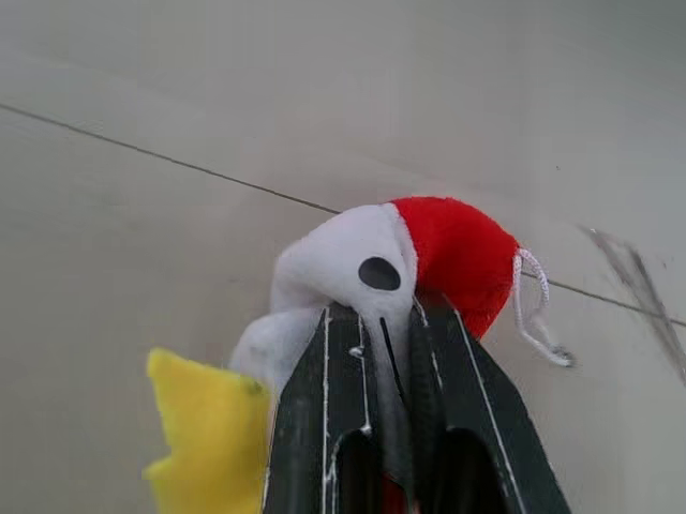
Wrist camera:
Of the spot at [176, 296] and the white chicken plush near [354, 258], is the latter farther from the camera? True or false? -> False
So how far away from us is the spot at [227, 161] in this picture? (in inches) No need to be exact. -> 5 in
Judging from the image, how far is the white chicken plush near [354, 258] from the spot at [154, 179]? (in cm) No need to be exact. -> 8 cm
